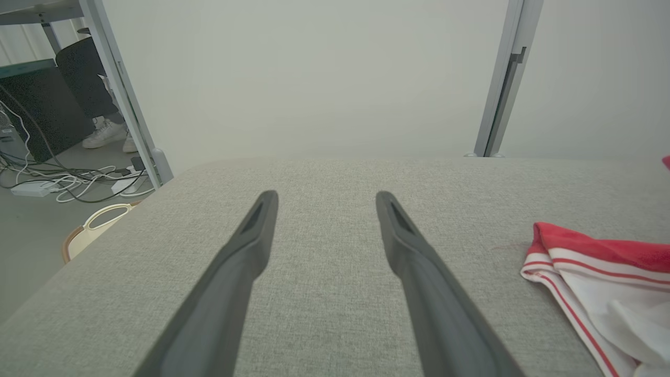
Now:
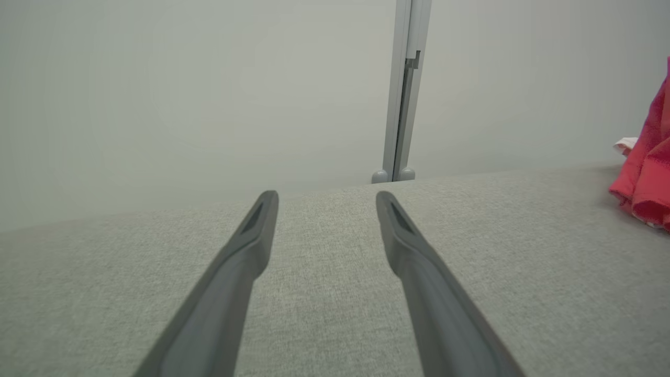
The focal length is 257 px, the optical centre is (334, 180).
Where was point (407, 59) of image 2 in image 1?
[512, 54]
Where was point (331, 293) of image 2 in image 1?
[443, 201]
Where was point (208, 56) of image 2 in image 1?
[345, 50]
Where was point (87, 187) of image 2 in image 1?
[246, 142]
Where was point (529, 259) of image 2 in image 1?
[581, 205]
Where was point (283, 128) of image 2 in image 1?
[392, 109]
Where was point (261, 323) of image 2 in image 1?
[406, 206]
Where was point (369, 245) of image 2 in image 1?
[466, 185]
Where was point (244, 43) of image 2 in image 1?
[373, 40]
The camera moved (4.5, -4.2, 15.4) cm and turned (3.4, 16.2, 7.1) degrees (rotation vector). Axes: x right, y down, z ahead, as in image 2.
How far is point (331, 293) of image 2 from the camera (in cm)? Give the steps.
Same point in image 1: (443, 201)
Lens distortion: small
Without the rotation = (443, 201) rotated by (-3.4, -16.2, -7.1) degrees = (368, 206)
Shift in y = 206 − 293 = -87 px
Pixels from centre = 206 − 180 = 26 px
Depth = (focal length × move down − pixels from centre × move ahead) / shift = (257 × (-4.2) − 26 × 15.4) / (-87) = (-1079.4 − 400.4) / (-87) = -1479.8 / (-87) = 17.0 cm
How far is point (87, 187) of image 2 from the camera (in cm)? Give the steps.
Same point in image 1: (246, 142)
Lens distortion: too large to triangulate
Depth by eye ≈ 53.7 cm
